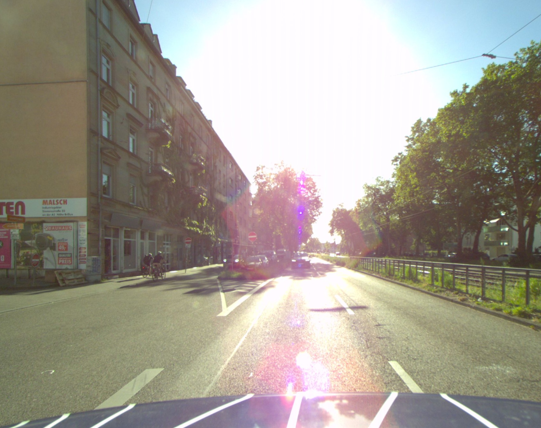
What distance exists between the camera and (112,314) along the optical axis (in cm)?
860

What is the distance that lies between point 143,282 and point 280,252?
54.5 meters

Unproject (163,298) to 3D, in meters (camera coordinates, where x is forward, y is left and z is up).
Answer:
(11.08, 4.09, -3.33)

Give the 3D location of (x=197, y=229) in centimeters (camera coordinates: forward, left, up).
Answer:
(3187, 780, -188)

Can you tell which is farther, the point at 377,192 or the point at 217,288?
the point at 377,192

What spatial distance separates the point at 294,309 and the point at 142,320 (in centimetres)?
412

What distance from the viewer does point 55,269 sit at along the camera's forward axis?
16374mm

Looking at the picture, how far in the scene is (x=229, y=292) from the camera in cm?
1221

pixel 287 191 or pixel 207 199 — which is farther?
pixel 287 191

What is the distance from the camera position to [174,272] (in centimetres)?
2484

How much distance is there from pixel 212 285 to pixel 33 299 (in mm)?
7111

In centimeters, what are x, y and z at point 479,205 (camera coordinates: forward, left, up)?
(4206, -3359, 147)

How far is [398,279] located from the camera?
1256cm

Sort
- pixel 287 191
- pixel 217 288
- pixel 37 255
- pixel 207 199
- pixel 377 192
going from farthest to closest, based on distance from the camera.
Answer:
pixel 377 192
pixel 287 191
pixel 207 199
pixel 37 255
pixel 217 288

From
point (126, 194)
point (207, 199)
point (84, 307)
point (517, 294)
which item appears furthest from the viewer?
point (207, 199)

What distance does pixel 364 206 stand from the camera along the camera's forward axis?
213 feet

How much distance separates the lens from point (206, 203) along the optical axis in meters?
32.7

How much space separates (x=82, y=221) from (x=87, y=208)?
0.76m

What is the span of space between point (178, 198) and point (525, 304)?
2682cm

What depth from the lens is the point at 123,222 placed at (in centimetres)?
1948

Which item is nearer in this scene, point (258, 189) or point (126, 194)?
point (126, 194)

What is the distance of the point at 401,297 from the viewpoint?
8968 millimetres

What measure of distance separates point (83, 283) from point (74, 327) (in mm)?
9588
